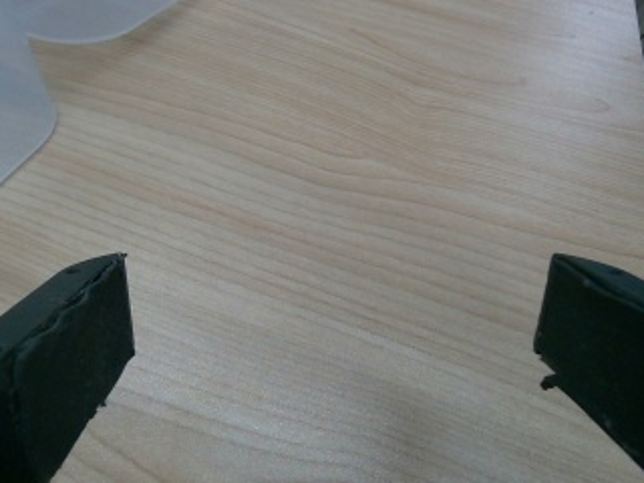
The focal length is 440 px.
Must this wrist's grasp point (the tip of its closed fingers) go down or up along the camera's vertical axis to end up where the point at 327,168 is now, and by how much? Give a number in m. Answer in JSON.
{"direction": "up", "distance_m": 0.037}

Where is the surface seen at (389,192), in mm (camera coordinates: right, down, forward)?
(27, -20, 179)

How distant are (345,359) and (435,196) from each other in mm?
81

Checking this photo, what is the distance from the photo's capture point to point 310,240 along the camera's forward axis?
16.1cm

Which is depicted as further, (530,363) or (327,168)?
(327,168)

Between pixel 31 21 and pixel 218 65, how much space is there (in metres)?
0.089

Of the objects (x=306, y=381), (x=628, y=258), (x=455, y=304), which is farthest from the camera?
(x=628, y=258)

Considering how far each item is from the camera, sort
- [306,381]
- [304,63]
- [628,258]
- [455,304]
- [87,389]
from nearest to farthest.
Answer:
[87,389], [306,381], [455,304], [628,258], [304,63]

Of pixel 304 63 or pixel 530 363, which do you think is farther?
pixel 304 63

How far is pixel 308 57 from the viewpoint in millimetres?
225

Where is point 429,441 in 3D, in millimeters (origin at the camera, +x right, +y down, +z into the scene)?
(31, 57, 127)

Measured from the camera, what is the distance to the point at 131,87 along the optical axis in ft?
0.643

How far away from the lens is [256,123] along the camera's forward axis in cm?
19.2

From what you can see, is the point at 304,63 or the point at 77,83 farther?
the point at 304,63

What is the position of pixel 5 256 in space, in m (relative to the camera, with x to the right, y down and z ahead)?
(-0.108, 0.005, 0.141)

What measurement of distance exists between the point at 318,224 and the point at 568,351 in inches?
3.81

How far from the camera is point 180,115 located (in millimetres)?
189

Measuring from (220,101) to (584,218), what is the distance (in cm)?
16.3

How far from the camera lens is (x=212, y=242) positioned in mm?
155

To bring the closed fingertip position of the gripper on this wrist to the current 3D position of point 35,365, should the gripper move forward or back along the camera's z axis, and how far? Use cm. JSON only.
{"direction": "back", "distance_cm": 5.5}

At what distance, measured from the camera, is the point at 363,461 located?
0.121 meters

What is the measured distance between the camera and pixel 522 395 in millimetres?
138

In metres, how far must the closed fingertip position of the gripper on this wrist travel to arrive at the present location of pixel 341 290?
0.040

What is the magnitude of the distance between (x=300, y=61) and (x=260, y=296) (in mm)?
135

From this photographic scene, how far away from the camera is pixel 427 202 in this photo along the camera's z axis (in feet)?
0.586

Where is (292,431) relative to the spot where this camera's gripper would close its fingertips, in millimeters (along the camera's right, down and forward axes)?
(-10, 47, 10)

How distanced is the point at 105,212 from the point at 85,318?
0.097 m
